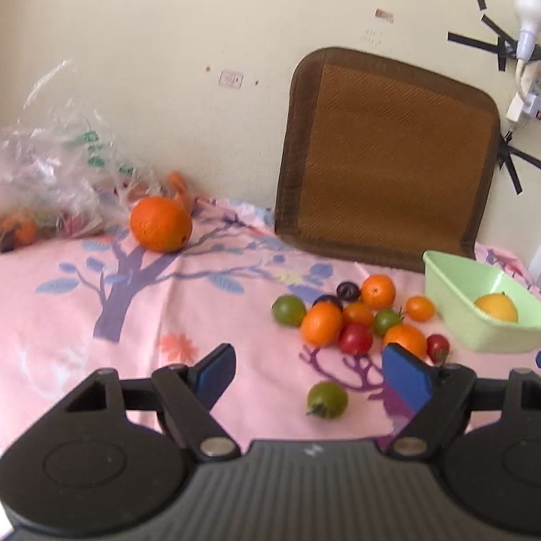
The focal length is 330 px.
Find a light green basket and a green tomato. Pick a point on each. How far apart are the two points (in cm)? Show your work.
Light green basket: at (486, 332), depth ~ 31.0 cm
Green tomato: at (289, 311), depth ~ 28.2 cm
Difference across the image ~ 20.7 cm
Depth difference = 31.0 - 28.2 = 2.8 cm
Total distance = sqrt(difference across the image**2 + depth difference**2) = sqrt(20.7**2 + 2.8**2) = 20.9 cm
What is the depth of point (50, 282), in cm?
23.7
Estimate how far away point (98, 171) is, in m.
0.350
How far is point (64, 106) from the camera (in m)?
0.280
